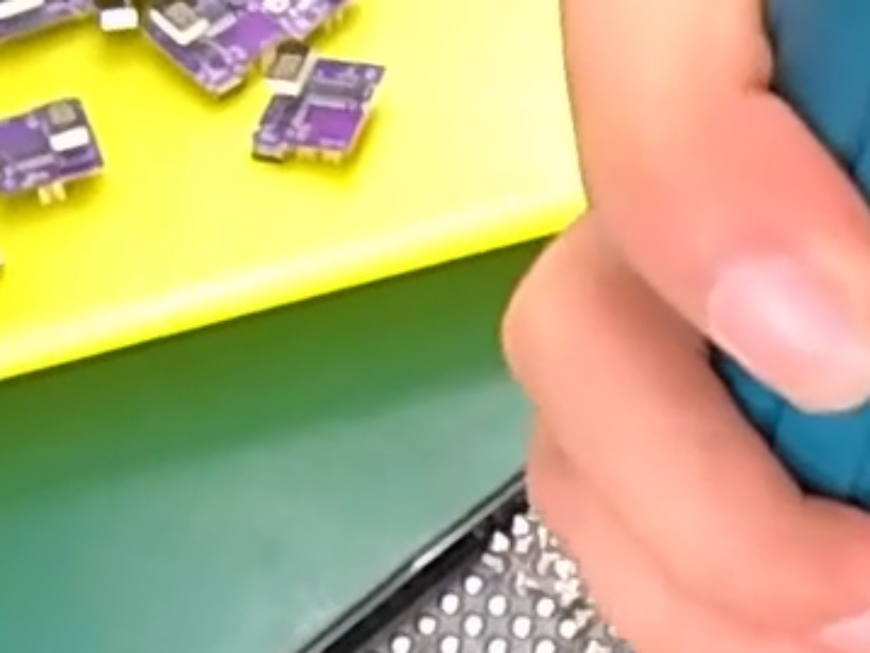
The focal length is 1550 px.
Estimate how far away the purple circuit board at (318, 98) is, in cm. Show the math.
Edges: (307, 50), (276, 163)
Actual span ≈ 2.7 cm
Span in the image = √((307 − 276)² + (163 − 50)²) = 117 px
Depth = focal length × actual span ÷ span in the image = 1550 × 2.7 ÷ 117 = 35.8 cm
